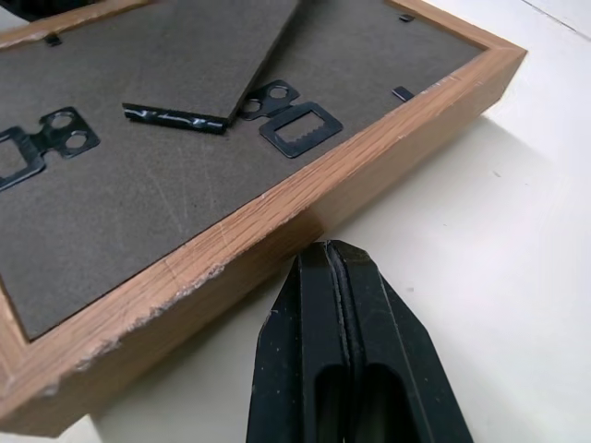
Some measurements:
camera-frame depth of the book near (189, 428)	no book in this image
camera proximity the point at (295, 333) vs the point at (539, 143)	the point at (295, 333)
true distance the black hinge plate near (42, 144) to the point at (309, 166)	7.2 cm
